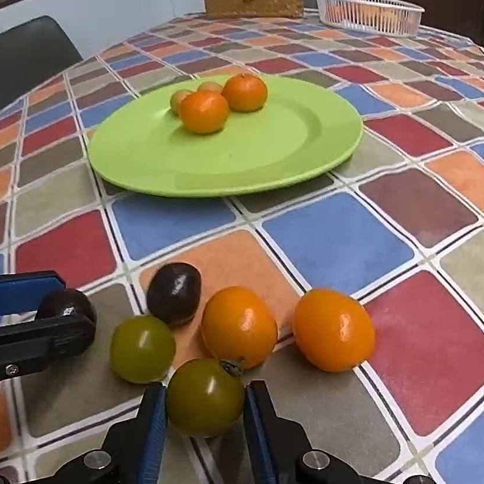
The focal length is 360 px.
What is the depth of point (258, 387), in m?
0.114
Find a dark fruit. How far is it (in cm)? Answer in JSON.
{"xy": [68, 301], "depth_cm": 14.7}
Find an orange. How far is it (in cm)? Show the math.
Pixel: (334, 333)
Endpoints: (298, 348), (365, 309)
Size in the image = √((365 − 298)² + (348 − 309)²) = 78 px
Physical size ≈ 3.1 cm
Distance from the camera = focal length × physical size ÷ size in the image = 360 × 3.1 ÷ 78 = 14.3 cm
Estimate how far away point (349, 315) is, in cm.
13.2
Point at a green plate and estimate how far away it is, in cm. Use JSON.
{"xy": [305, 129], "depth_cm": 26.6}
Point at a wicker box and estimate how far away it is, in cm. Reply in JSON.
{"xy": [240, 0], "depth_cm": 69.9}
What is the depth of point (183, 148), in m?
0.271
